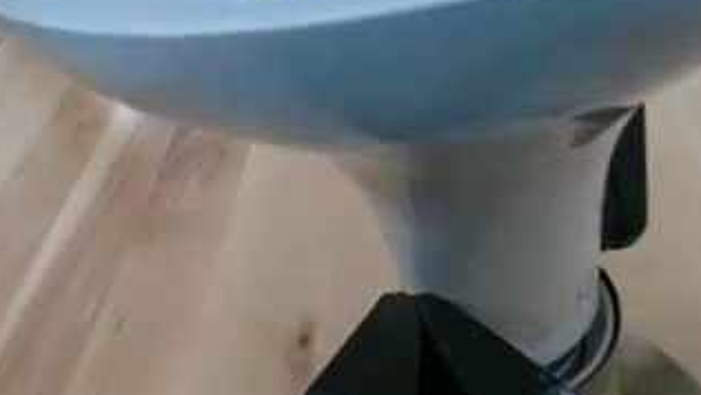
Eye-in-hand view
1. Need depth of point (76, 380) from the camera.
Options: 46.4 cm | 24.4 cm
24.4 cm
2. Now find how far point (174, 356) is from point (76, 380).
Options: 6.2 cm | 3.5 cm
3.5 cm
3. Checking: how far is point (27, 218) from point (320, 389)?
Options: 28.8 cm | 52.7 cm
28.8 cm
